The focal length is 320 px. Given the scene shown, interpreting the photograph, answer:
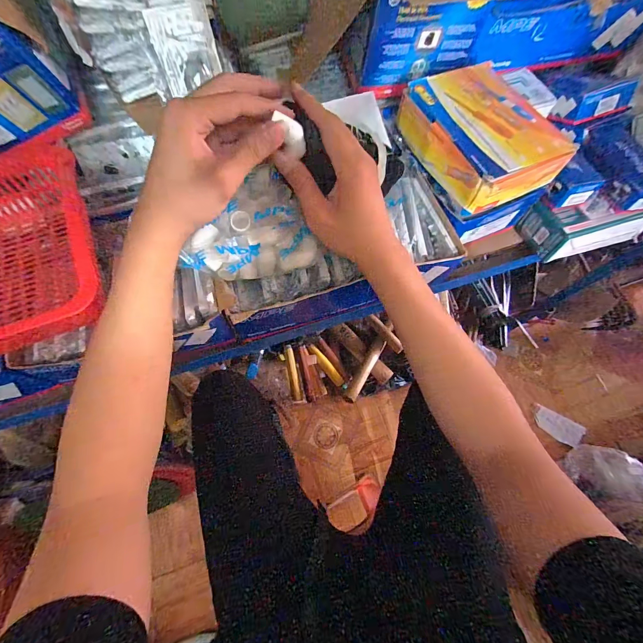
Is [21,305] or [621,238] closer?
[21,305]

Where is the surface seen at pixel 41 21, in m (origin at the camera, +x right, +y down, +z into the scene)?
(-0.321, -0.343, 0.370)

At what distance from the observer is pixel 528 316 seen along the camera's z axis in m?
1.08

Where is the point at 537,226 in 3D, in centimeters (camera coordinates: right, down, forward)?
(30.7, -13.5, 46.0)

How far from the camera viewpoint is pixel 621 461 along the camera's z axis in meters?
0.84

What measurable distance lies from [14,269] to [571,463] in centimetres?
127.2

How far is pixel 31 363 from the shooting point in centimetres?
32.9

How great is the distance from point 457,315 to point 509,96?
64.4cm

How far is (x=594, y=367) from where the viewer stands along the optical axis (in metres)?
1.21

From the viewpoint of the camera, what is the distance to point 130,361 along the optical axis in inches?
11.45

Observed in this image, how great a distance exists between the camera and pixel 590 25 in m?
0.45

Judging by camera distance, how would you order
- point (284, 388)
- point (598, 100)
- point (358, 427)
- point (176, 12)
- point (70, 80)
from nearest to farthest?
1. point (176, 12)
2. point (70, 80)
3. point (598, 100)
4. point (284, 388)
5. point (358, 427)

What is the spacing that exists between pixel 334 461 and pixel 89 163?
3.154ft

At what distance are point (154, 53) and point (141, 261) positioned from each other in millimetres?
287

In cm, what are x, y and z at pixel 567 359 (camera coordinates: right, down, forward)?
(94.5, 14.5, 124.2)

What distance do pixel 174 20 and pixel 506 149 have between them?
1.328 feet

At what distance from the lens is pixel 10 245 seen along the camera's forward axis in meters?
0.37

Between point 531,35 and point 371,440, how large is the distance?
1006 mm

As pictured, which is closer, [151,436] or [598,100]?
[151,436]

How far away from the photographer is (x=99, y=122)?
1.461 feet

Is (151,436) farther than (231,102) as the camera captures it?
Yes

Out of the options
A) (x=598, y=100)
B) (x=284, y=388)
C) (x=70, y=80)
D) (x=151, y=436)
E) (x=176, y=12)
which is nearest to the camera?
(x=151, y=436)

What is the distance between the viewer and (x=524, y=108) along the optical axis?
397 mm
